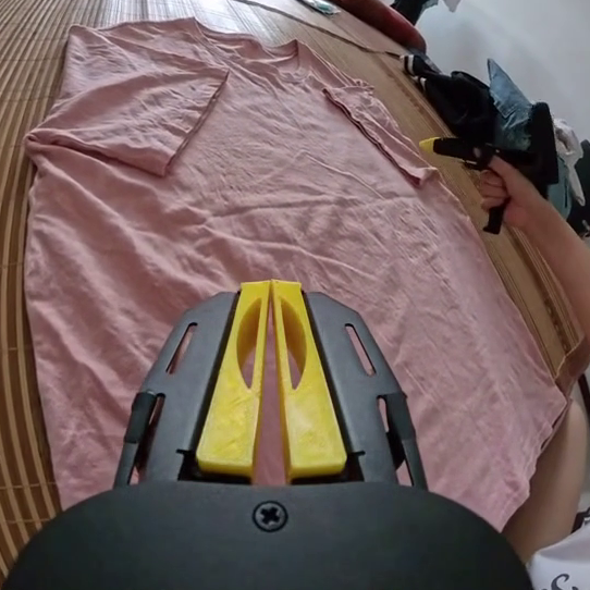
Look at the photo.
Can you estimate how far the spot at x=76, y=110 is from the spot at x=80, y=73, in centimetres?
around 16.8 centimetres
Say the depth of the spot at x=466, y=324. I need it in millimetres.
around 786 millimetres
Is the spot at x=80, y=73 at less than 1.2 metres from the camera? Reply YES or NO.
YES
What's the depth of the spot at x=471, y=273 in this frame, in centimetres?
around 92.2 centimetres
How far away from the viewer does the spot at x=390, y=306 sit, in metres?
around 0.660 metres
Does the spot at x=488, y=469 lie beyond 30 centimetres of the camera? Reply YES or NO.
YES
